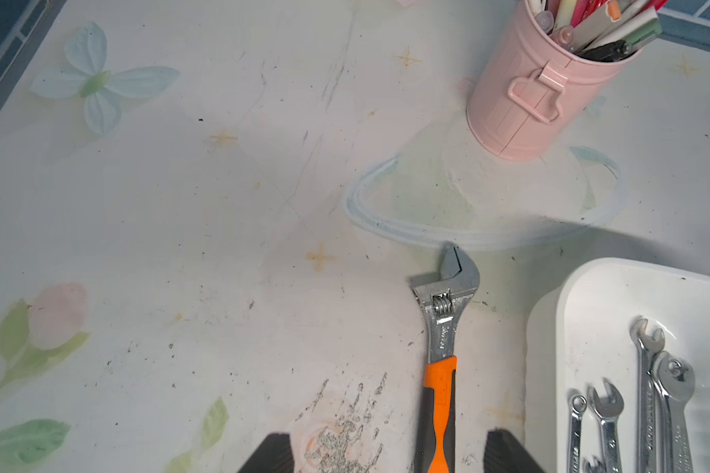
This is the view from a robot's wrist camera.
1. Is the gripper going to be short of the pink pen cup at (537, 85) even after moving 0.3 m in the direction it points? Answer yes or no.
No
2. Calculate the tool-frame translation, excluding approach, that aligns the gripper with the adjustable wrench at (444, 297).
In the gripper's frame, pointing the fingers straight at the adjustable wrench at (444, 297) calls for a shift of 0.045 m to the right and 0.077 m down.
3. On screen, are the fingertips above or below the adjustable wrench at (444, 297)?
In the image, the fingertips are below the adjustable wrench at (444, 297).
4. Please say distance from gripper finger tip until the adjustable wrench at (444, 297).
Something like 0.186 m.
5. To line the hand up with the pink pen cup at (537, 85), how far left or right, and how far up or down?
Just 0.110 m to the right and 0.066 m up.
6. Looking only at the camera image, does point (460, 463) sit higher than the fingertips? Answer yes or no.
No.
